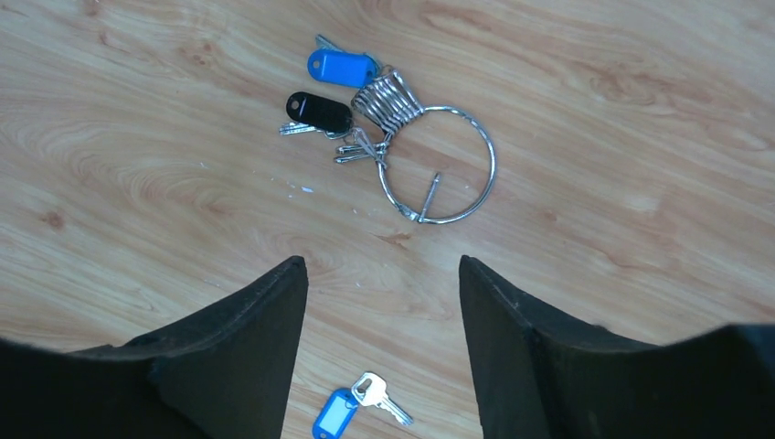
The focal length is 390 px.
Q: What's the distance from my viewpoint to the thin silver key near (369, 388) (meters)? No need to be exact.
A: ~0.30 m
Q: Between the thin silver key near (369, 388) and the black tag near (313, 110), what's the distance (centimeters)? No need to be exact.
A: ~21 cm
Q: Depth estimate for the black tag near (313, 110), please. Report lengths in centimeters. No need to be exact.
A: ~28 cm
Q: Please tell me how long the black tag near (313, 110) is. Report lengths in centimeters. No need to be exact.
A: ~5 cm
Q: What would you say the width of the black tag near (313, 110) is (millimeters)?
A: ~21 mm
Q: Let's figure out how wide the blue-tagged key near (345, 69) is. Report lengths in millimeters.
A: ~22 mm
